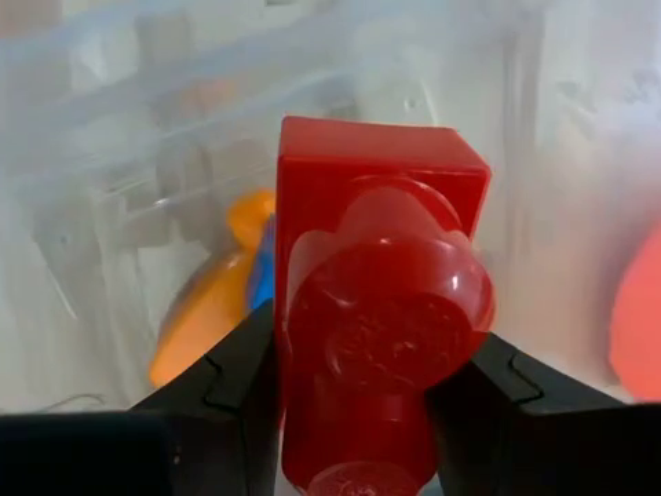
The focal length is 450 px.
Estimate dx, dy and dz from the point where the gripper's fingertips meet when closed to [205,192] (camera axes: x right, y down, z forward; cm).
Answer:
(-6.6, -4.5, 10.5)

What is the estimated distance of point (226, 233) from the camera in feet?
0.725

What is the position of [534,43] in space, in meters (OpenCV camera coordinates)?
(0.108, -0.108, 0.239)

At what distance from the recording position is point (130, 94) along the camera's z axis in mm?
197

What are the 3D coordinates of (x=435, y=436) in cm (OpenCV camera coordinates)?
(2.0, 3.6, 8.6)

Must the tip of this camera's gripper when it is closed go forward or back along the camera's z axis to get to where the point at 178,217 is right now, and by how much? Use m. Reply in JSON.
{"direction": "forward", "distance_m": 0.104}

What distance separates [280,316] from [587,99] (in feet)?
0.814

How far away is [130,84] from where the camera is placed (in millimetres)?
196

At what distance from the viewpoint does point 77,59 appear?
0.189 meters

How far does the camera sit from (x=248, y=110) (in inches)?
8.31

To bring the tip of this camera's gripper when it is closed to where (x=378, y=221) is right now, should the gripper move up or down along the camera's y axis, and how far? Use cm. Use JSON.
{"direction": "up", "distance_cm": 2.2}

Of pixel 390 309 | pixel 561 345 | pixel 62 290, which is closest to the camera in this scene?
pixel 390 309

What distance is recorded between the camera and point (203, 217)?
216 mm

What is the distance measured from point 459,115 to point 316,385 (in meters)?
0.201

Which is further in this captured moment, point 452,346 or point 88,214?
point 88,214

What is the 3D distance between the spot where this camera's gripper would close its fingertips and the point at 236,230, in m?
0.108

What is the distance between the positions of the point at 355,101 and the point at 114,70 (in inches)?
4.41

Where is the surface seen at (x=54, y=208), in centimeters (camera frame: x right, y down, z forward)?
(-12.7, -1.8, 19.9)

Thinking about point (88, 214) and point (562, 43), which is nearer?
point (88, 214)

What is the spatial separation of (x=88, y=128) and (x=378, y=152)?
17.0 centimetres

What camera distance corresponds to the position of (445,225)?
0.072 metres

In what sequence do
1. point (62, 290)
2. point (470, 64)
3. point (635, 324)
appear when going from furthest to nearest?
point (635, 324) → point (470, 64) → point (62, 290)

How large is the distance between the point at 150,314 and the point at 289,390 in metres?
0.166

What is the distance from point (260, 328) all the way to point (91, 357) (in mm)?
173

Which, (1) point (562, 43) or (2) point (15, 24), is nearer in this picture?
(2) point (15, 24)

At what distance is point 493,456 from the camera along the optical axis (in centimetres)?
6.6

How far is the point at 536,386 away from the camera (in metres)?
0.065
